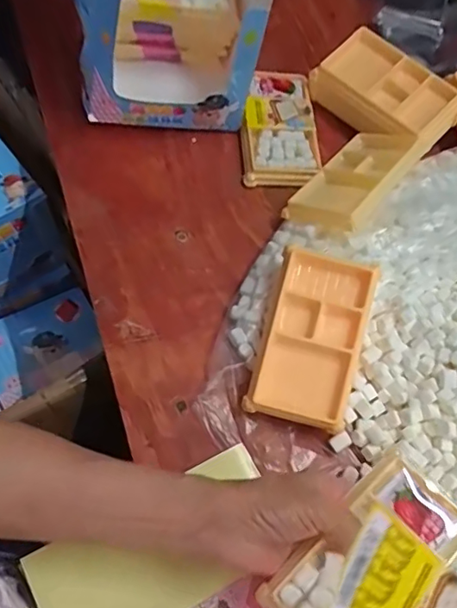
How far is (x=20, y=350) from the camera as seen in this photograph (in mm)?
659

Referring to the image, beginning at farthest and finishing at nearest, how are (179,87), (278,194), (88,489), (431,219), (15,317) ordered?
1. (15,317)
2. (179,87)
3. (278,194)
4. (431,219)
5. (88,489)

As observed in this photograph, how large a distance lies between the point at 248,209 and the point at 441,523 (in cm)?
33.5

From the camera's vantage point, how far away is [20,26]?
1.974 ft

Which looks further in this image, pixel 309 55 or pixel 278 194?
pixel 309 55

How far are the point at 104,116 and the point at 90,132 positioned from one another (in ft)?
0.089

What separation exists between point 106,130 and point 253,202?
0.156 m

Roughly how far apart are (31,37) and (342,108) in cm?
32.1

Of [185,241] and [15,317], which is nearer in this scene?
[185,241]

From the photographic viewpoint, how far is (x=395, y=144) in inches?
20.87

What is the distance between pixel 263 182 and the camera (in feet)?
1.769

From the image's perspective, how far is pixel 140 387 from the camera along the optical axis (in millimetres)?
433

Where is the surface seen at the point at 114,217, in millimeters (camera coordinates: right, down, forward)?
(-102, -76, 509)

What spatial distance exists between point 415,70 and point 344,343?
31.0 cm

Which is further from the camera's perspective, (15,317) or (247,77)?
(15,317)

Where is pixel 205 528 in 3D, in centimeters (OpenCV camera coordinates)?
(-1.4, 13.4, 30.8)

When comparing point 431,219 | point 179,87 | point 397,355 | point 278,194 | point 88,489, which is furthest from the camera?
point 179,87

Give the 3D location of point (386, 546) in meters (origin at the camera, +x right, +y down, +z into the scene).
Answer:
(0.052, 0.079, 0.165)

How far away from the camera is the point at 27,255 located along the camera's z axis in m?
0.660

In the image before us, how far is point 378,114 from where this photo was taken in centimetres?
54.8

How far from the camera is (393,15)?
2.070ft

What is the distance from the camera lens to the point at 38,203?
61.9 centimetres

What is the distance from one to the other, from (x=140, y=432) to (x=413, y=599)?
27.5 centimetres
